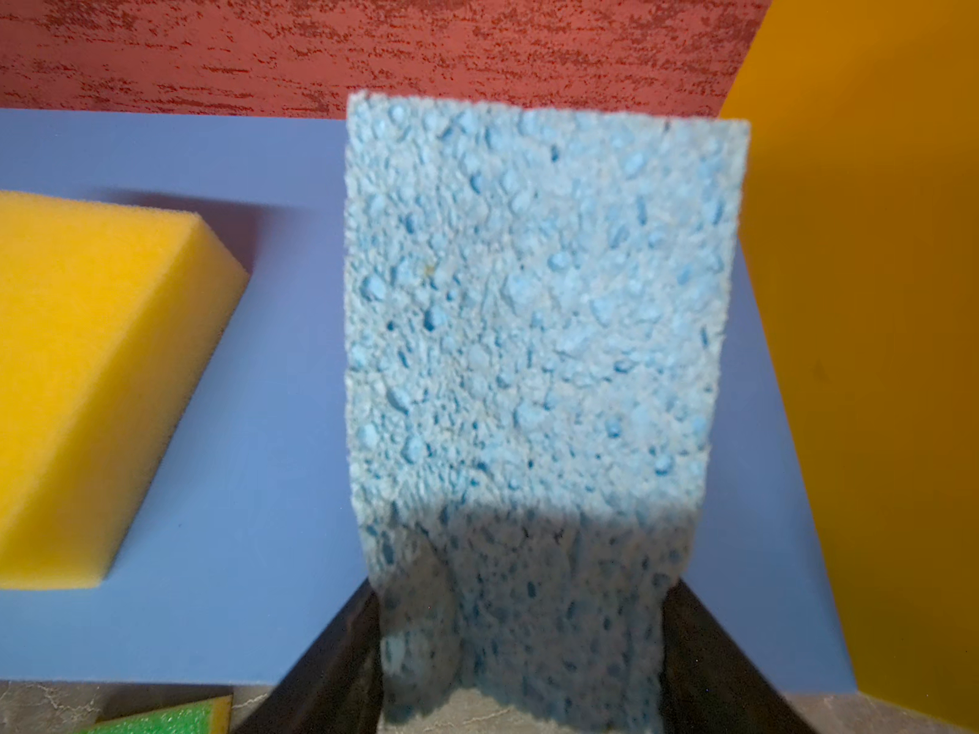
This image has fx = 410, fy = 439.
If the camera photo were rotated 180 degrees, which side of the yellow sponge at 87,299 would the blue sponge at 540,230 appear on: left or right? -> left
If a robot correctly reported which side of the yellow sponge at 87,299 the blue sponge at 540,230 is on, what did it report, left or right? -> right
